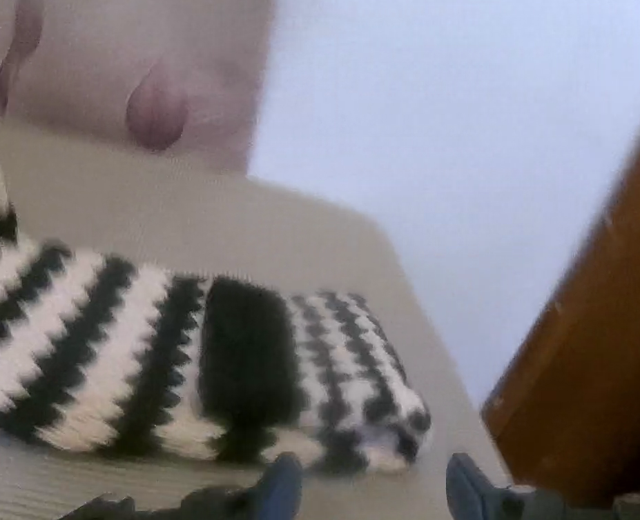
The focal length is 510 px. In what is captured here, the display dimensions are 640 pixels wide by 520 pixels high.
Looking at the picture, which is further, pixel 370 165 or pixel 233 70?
pixel 370 165

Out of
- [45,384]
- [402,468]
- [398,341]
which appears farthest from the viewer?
[398,341]

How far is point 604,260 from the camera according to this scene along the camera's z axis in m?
0.566

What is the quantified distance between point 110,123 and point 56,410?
32.2 cm

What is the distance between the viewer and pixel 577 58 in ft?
1.495

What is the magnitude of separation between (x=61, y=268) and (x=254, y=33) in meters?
0.272

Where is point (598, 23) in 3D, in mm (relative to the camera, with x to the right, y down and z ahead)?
(273, -255, 437)

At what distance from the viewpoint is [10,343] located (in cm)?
19.3

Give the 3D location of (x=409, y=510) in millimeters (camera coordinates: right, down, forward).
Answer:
(39, 112, 211)

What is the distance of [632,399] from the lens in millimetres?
687

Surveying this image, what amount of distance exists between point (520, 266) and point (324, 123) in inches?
11.02

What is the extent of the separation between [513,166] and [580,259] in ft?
0.521

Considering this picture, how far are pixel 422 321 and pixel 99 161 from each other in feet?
0.950

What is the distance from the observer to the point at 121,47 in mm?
395

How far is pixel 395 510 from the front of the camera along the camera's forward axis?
0.209 meters

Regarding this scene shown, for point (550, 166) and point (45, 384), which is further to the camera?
point (550, 166)

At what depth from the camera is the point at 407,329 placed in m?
0.353

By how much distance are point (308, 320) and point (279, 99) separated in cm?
24.6

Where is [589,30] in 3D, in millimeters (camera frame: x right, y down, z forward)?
(263, -246, 440)

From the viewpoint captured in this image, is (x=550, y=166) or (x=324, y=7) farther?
(x=550, y=166)

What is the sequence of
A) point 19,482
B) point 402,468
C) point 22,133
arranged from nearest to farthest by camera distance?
1. point 19,482
2. point 402,468
3. point 22,133

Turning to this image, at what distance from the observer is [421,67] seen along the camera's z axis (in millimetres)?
456

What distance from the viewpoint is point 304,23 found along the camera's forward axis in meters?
0.426
